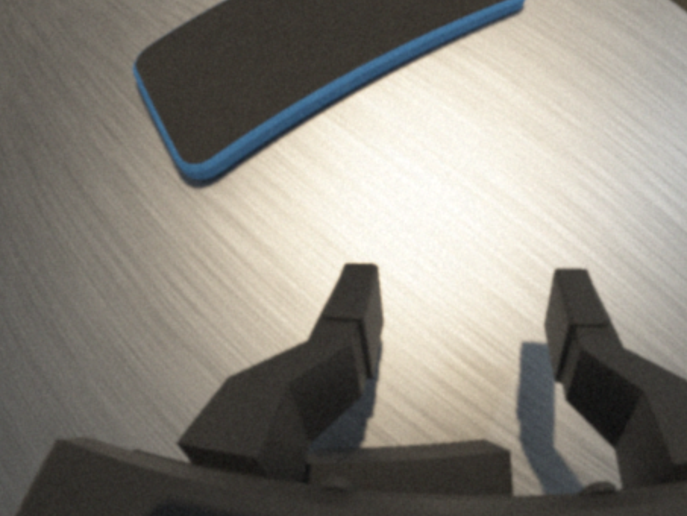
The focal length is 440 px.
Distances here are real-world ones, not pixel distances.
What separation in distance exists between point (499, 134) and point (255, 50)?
0.096 meters

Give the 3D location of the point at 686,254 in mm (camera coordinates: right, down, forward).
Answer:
(119, -2, 120)

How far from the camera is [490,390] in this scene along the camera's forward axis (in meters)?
0.115

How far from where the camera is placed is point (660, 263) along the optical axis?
12.0cm

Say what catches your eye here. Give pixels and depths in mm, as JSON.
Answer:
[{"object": "phone", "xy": [313, 38], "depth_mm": 151}]

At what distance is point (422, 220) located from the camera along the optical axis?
133 millimetres

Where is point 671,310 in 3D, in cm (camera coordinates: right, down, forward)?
(10.7, 1.7, 11.5)

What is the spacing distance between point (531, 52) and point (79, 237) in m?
0.189

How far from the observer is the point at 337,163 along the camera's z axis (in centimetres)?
14.3

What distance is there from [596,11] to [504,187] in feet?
0.381

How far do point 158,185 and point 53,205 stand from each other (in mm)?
52

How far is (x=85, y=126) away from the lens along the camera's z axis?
16.2 cm

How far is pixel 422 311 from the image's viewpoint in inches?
4.91

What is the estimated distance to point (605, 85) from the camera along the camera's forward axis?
14.4cm

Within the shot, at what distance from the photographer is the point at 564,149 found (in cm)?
13.6
